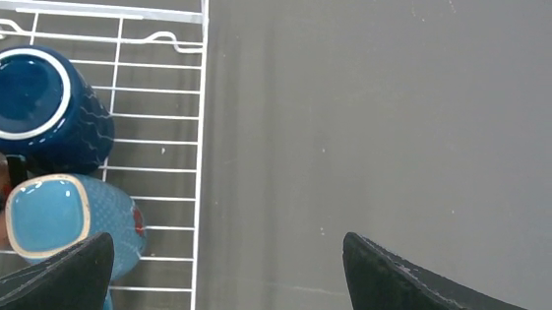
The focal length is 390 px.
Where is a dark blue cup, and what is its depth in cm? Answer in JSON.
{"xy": [32, 106], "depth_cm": 27.2}
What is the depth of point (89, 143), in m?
0.310
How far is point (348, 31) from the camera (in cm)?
44.8
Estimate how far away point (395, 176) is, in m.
0.408
